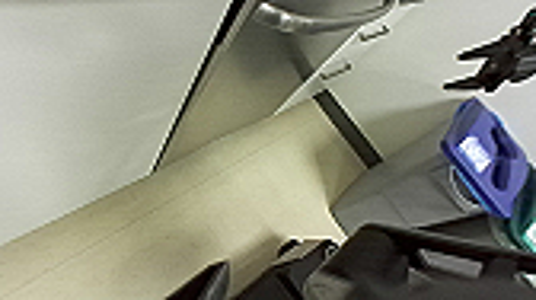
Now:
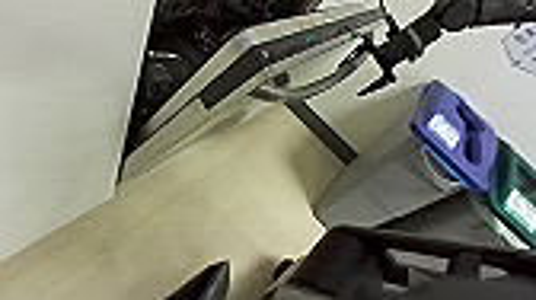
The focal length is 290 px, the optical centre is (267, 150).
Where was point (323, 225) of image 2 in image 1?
[339, 224]
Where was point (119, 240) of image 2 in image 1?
[149, 208]
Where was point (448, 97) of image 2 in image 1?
[484, 117]
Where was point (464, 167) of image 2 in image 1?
[489, 192]
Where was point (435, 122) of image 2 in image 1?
[467, 144]
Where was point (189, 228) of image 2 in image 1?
[212, 207]
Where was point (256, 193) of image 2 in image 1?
[278, 183]
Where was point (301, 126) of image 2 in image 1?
[328, 122]
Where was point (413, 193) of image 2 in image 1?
[432, 207]
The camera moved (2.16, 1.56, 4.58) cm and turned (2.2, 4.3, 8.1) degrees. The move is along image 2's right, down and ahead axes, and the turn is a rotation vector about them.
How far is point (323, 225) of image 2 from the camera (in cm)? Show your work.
In image 1: (339, 224)
Lens distortion: small
Without the rotation = (339, 224) rotated by (-2.2, -4.3, -8.1) degrees = (327, 225)
Parallax in x = 327 - 323 = 4 px, too small to triangulate
Estimated depth ~ 136.7 cm
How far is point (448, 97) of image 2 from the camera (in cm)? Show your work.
In image 1: (484, 117)
Lens distortion: small
Without the rotation = (484, 117) rotated by (-2.2, -4.3, -8.1) degrees = (445, 103)
Parallax in y = 103 - 97 = 6 px, too small to triangulate
Estimated depth ~ 105.7 cm
